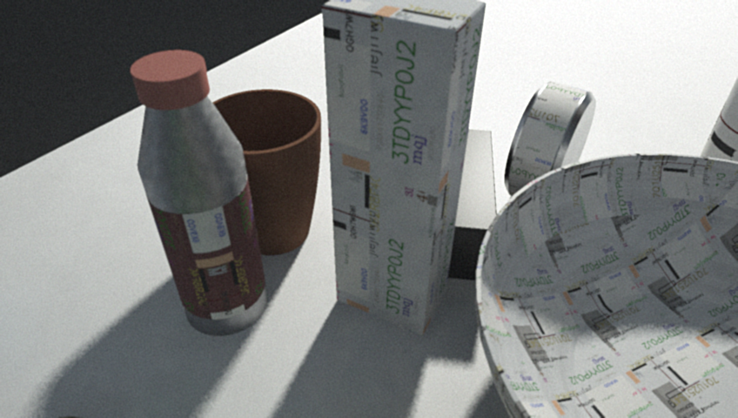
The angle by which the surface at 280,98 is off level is 88 deg.
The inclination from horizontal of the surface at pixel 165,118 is 70 deg.
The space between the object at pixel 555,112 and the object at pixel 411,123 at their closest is 8.6 centimetres.
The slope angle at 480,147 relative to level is 0 deg.
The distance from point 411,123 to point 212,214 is 10.2 centimetres.
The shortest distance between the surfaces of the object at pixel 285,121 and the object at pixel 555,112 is 12.4 centimetres.
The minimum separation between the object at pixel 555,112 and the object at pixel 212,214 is 17.1 centimetres.
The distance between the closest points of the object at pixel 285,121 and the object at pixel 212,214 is 0.6 centimetres.
